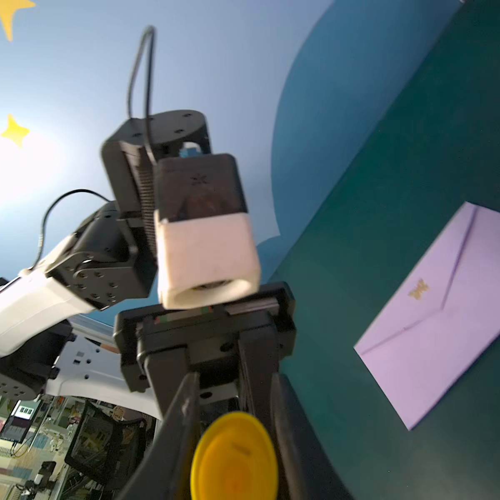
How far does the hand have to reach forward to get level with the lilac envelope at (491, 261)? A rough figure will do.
approximately 180 mm
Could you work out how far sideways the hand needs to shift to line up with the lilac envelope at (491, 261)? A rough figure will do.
261 mm to the right
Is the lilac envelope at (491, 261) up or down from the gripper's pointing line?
down
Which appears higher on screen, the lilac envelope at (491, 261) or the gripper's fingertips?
the lilac envelope at (491, 261)
